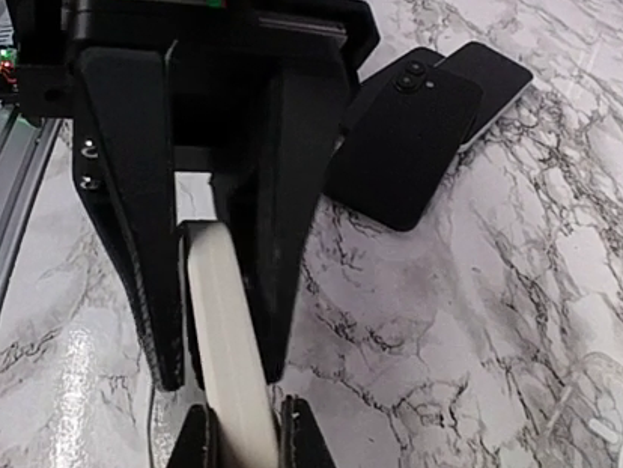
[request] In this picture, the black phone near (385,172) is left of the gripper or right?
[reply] right
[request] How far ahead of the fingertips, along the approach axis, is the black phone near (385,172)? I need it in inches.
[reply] 9.1 inches
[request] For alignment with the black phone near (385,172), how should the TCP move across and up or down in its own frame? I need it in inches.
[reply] right 3.7 inches and down 2.4 inches
